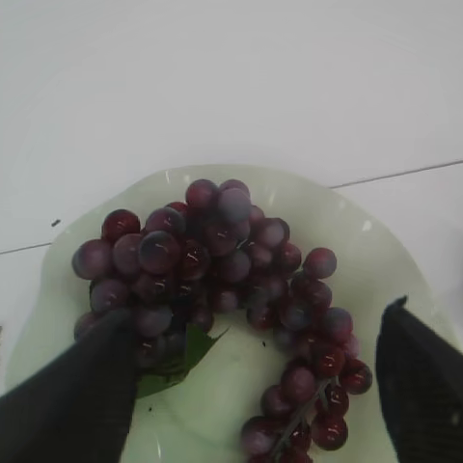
[request] whats the distance gripper tips -> the grapes near <203, 251>
[A] 10 centimetres
[B] 2 centimetres
[C] 5 centimetres
[D] 21 centimetres
[reply] [A] 10 centimetres
